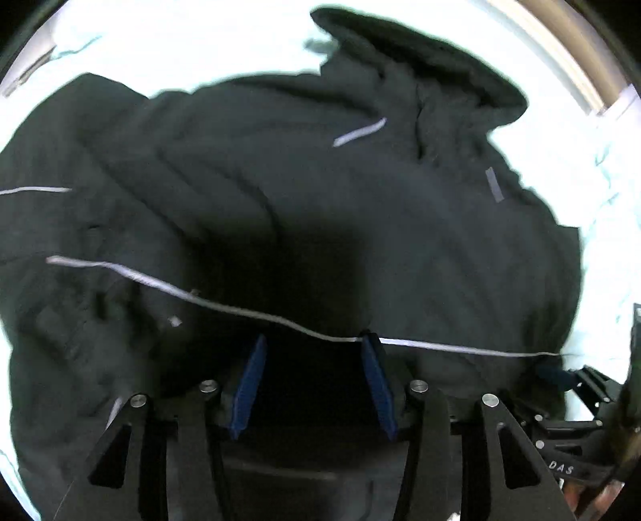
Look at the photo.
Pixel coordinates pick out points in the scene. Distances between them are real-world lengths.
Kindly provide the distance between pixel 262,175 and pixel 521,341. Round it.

Roughly 23cm.

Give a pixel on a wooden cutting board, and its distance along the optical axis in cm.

I can't find the wooden cutting board in this picture.

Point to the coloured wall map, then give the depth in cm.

I can't answer that: there isn't a coloured wall map in the photo.

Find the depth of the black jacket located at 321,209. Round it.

Roughly 14cm.

